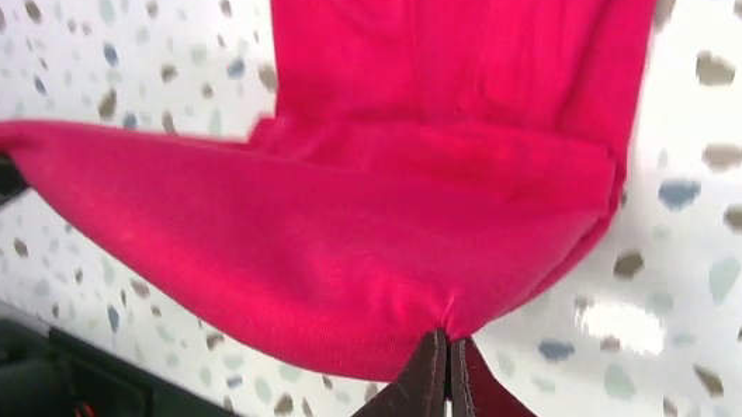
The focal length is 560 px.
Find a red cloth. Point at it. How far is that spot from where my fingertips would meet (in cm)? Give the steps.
Where the fingertips would meet: at (448, 346), depth ≈ 14.9 cm
Red cloth: at (434, 169), depth ≈ 29.2 cm
Ahead = object depth - fingertip depth = 29.2 - 14.9 = 14.3 cm
Right of the fingertips ≈ -0.9 cm
Down from the fingertips ≈ -7.6 cm
Distance = √(ahead² + right² + down²) = √(14.3² + (-0.9)² + (-7.6)²) = 16.2 cm
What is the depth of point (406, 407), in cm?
9.2
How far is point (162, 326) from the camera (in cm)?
42.1
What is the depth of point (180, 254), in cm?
17.8
